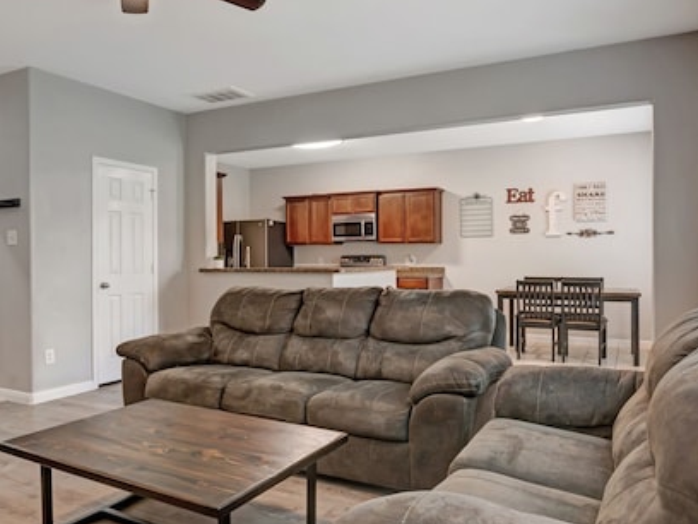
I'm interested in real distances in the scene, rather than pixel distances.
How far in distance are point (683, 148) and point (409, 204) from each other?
4229 millimetres

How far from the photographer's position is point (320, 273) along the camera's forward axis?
4.59 m

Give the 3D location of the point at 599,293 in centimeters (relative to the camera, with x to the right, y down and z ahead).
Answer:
(254, 32, 525)

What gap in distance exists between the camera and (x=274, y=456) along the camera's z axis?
195cm

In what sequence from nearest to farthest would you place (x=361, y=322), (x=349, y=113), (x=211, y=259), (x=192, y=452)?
(x=192, y=452) < (x=361, y=322) < (x=349, y=113) < (x=211, y=259)

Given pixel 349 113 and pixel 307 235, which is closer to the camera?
pixel 349 113

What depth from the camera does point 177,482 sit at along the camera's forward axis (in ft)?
5.82

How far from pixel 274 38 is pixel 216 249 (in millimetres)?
2648

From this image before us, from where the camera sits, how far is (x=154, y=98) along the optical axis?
5252 millimetres

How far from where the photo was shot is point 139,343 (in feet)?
11.3

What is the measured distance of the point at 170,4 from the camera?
331 centimetres

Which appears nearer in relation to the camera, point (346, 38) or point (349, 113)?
point (346, 38)

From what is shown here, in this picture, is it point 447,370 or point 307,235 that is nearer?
point 447,370

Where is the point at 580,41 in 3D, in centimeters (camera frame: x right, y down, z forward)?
(165, -156, 373)

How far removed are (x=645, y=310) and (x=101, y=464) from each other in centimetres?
634

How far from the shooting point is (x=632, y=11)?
128 inches

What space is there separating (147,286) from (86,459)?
363cm

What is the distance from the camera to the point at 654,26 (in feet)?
11.3

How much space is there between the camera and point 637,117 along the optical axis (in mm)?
5602

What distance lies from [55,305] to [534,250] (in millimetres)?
5443

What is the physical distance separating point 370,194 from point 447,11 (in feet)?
14.8

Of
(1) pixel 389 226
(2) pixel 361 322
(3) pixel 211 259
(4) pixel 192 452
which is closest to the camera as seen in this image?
(4) pixel 192 452

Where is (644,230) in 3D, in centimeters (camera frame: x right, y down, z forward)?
(359, -38, 628)
